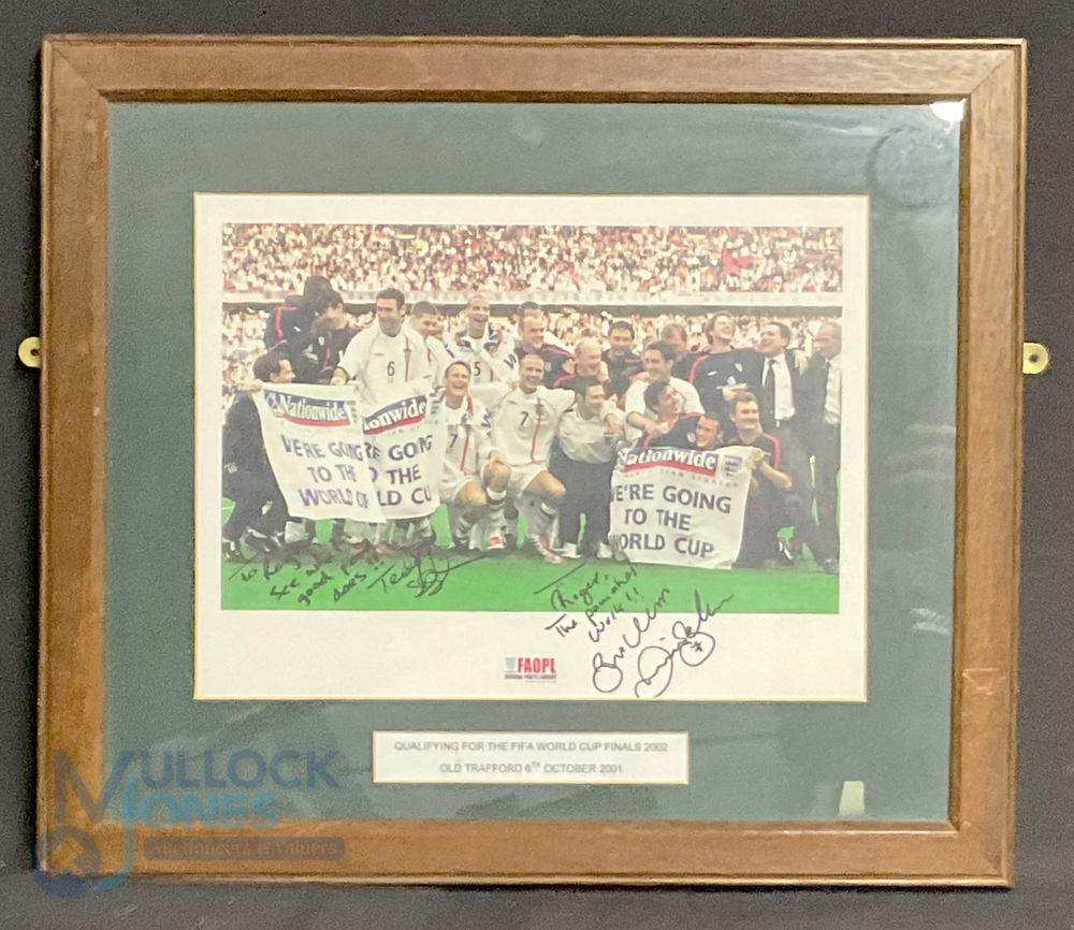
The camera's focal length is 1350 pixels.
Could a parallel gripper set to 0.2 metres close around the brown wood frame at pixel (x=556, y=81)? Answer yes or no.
No
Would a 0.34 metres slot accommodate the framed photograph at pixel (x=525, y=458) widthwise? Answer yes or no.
No
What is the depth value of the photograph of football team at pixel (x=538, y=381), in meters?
0.808
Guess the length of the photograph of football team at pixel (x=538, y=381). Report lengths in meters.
0.367
